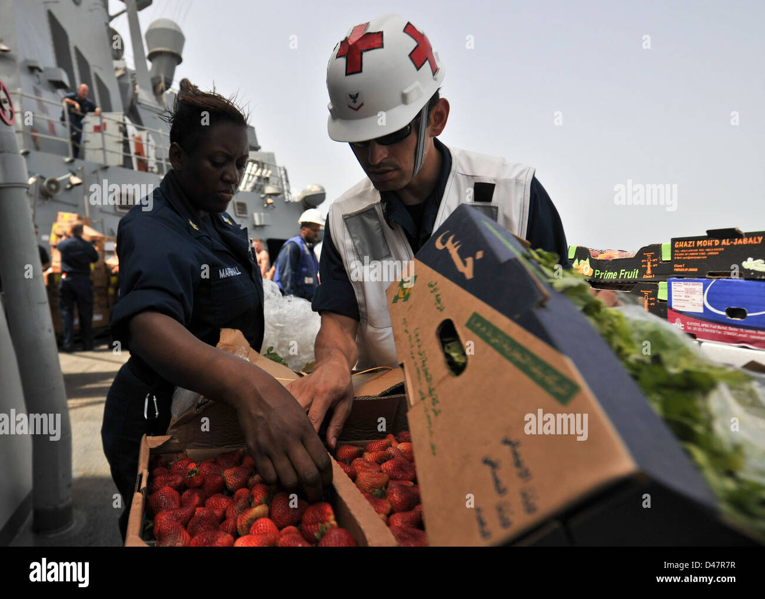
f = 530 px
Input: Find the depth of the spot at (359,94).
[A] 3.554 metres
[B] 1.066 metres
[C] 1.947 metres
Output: [B]
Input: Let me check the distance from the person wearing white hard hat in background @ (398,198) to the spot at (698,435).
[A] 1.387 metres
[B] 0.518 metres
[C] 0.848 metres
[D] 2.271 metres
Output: [C]
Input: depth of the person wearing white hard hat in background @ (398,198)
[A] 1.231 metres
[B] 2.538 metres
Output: [A]
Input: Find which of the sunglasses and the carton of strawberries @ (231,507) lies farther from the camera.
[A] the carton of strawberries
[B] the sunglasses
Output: [B]
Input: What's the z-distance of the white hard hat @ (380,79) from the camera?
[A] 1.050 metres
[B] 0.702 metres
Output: [A]
